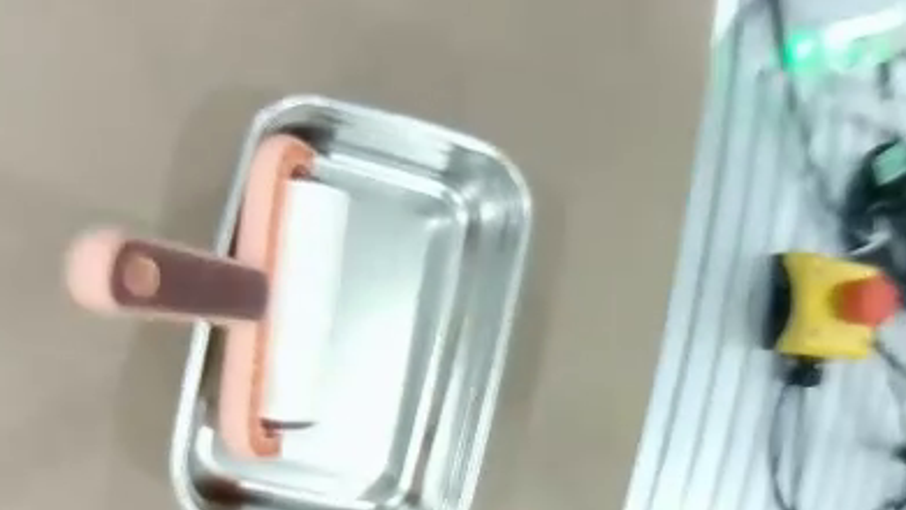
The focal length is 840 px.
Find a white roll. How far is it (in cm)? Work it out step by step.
Location: (313, 226)
Edge pixels: (282, 426), (322, 183)
Apparent span = sqrt((322 - 282)^2 + (426 - 183)^2) = 246 px
Real span: about 10.1 cm
Depth = focal length * real span / apparent span = 840 * 10.1 / 246 = 34.5 cm
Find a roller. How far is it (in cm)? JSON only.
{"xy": [272, 295], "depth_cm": 33.6}
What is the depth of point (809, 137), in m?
0.649
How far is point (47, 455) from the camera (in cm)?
36.0
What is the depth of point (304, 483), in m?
0.390
